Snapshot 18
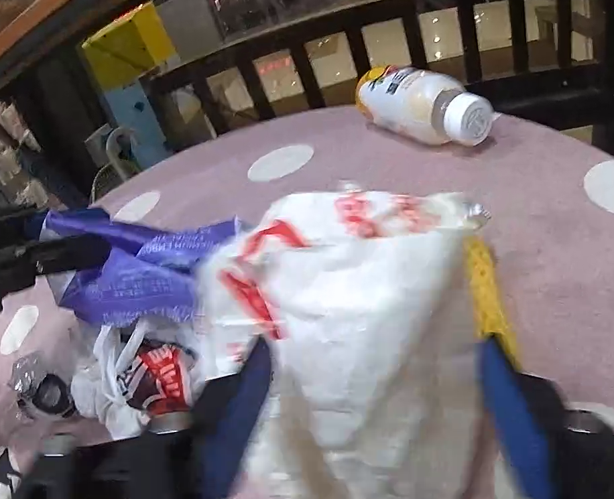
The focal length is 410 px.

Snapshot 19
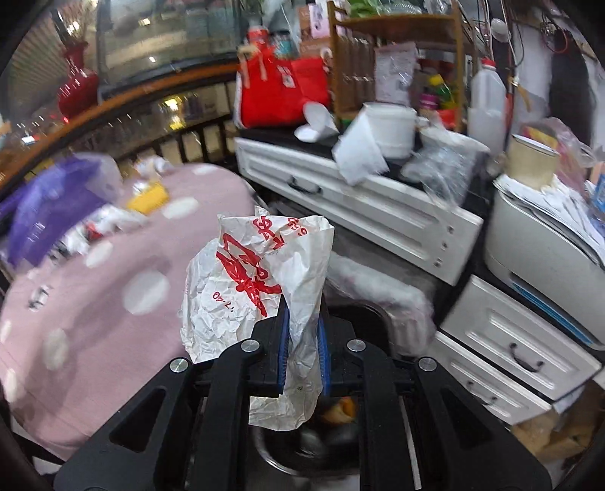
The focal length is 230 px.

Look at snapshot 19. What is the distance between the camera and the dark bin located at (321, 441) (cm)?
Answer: Roughly 38.1 centimetres
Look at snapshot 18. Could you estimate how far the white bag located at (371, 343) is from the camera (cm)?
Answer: Roughly 9.5 centimetres
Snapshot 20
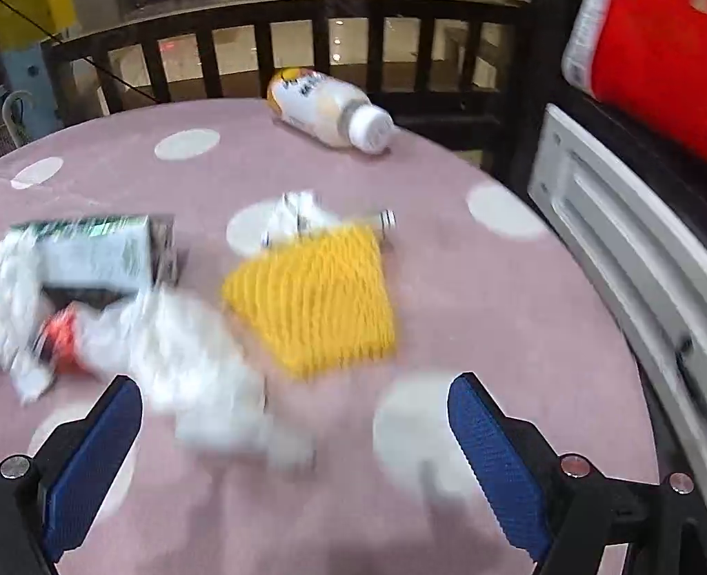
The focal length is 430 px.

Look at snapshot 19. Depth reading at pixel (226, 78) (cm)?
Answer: Roughly 66.0 centimetres
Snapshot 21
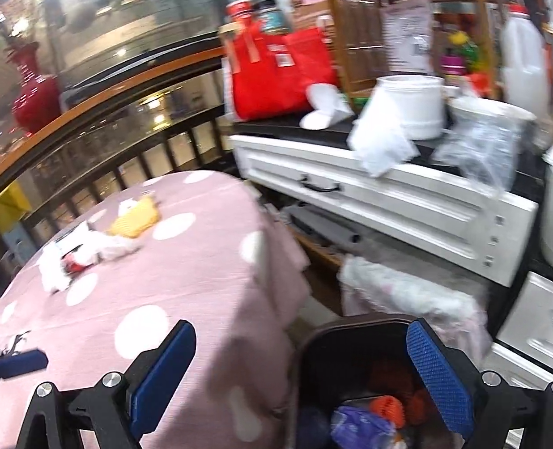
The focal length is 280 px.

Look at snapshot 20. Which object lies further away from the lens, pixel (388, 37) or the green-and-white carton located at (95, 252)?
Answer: Pixel (388, 37)
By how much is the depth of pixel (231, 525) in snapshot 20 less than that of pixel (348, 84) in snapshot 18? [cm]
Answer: 85.7 centimetres
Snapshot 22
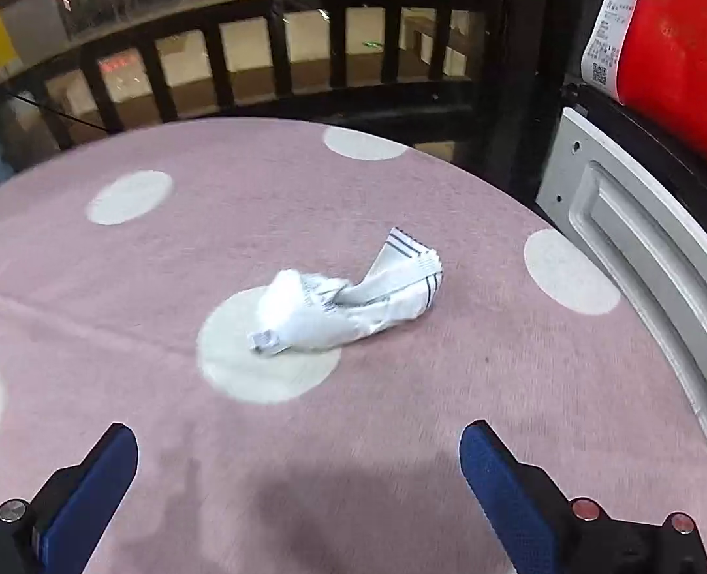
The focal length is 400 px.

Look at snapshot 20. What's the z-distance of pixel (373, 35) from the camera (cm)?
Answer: Roughly 95.1 centimetres
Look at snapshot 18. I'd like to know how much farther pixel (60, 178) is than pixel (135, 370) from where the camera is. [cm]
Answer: Roughly 72.9 centimetres
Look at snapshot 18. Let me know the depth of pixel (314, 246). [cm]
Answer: Roughly 10.6 centimetres
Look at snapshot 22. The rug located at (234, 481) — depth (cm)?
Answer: Roughly 14.7 centimetres
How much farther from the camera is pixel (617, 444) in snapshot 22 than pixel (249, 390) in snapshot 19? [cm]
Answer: 9.2 centimetres
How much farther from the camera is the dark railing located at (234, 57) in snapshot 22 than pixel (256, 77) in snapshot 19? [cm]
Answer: 22.0 centimetres
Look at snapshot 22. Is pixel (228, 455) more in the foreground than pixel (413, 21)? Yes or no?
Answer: Yes
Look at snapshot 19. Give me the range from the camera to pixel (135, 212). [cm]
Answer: Roughly 33.8 centimetres
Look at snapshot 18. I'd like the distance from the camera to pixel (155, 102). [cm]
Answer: Roughly 107.2 centimetres
